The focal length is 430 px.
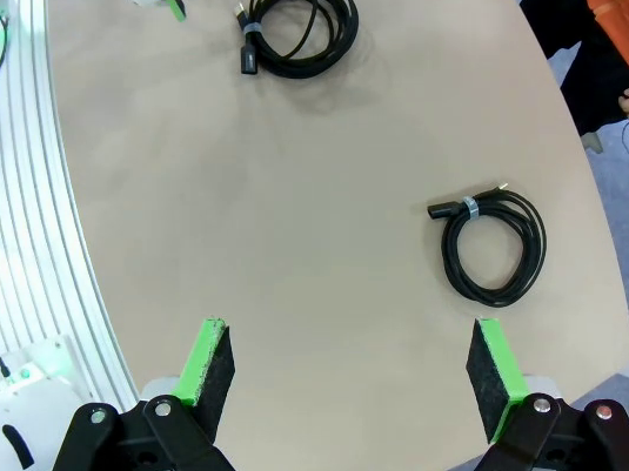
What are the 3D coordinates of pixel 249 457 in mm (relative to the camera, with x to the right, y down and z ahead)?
(-73, 246, 430)

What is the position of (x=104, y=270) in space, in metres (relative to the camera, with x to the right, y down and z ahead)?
(-0.231, 0.039, 0.432)

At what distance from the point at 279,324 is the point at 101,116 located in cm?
30.8

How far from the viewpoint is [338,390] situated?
43.8cm

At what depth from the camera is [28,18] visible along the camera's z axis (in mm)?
588

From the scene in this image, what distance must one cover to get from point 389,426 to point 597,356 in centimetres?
28.7

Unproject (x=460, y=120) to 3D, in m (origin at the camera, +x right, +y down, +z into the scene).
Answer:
(0.165, -0.131, 0.457)

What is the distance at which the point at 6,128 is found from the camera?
577 millimetres

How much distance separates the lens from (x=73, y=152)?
43.7cm

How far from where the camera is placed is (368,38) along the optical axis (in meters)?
0.457

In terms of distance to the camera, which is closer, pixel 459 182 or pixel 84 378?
pixel 459 182

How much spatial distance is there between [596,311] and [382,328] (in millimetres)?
284

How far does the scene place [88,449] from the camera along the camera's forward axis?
79 mm

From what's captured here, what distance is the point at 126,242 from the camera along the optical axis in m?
0.435

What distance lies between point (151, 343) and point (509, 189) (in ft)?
1.424

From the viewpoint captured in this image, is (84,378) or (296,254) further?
(84,378)

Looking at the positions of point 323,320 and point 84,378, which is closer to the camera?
point 323,320

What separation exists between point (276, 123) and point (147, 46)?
0.614ft

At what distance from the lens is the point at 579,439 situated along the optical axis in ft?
0.275

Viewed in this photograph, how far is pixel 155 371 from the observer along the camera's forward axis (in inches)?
16.92

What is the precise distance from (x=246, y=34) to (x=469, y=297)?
37.5 centimetres
